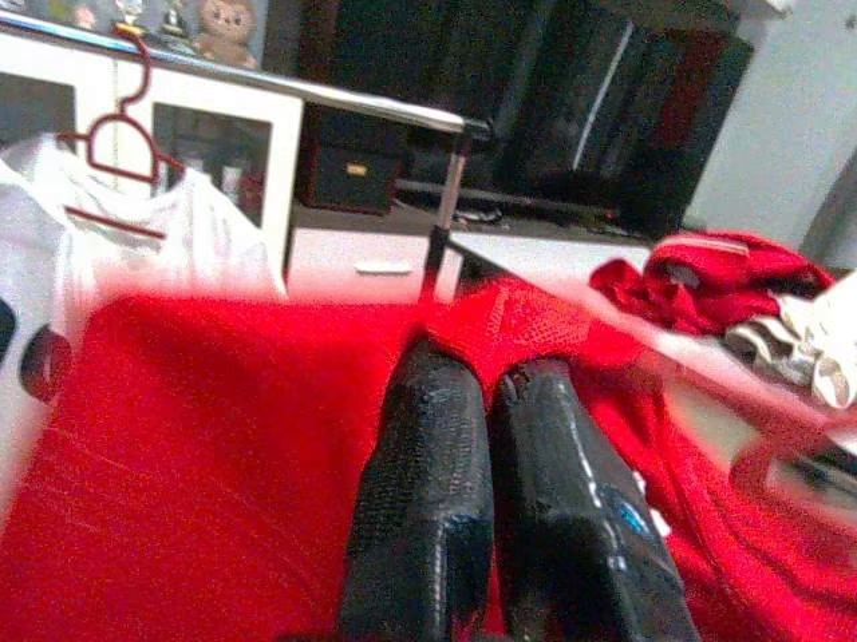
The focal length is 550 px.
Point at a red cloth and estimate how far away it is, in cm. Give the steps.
Location: (737, 266)
Opposite edges: (711, 233), (711, 333)
Apparent span = 333 - 233 = 100 px
True span ≈ 15.1 cm
Distance = focal length · true span / apparent span = 550 · 15.1 / 100 = 83.0 cm
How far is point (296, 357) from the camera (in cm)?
10.5
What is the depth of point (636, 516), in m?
0.060
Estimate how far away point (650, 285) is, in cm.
80.6
